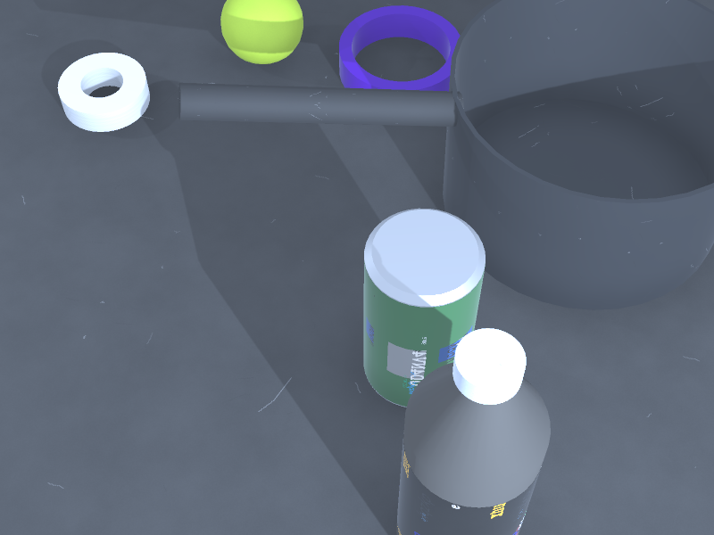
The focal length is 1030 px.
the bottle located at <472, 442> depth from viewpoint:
44.9 cm
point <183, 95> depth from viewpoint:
59.2 cm
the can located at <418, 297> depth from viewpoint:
53.8 cm
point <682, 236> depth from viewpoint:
62.3 cm
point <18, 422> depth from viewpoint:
63.0 cm
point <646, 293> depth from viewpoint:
67.0 cm
